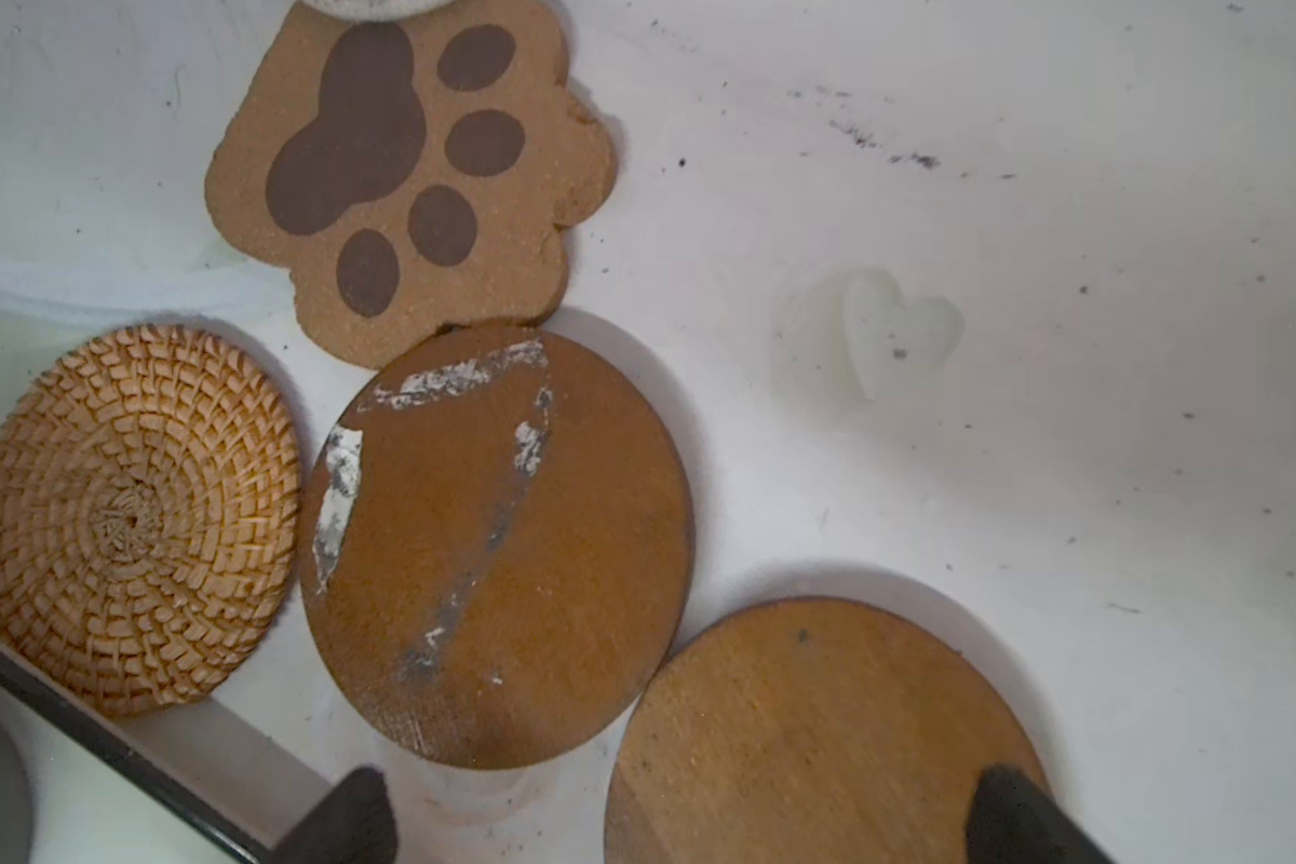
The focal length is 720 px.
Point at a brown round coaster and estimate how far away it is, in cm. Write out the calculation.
Location: (497, 514)
Opposite edges: (366, 719), (622, 377)
Span in the image = sqrt((622 - 366)^2 + (719 - 377)^2) = 427 px
Actual span ≈ 11.0 cm
Depth = focal length * actual span / span in the image = 720 * 11.0 / 427 = 18.5 cm
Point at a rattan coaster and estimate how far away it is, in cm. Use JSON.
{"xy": [136, 497], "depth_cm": 21.8}
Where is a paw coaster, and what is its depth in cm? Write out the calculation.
Location: (410, 159)
Opposite edges: (215, 223), (587, 111)
Span in the image = sqrt((587 - 215)^2 + (223 - 111)^2) = 388 px
Actual span ≈ 12.1 cm
Depth = focal length * actual span / span in the image = 720 * 12.1 / 388 = 22.5 cm
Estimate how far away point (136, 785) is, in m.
0.192
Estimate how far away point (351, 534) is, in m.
0.202
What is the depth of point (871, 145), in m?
0.209
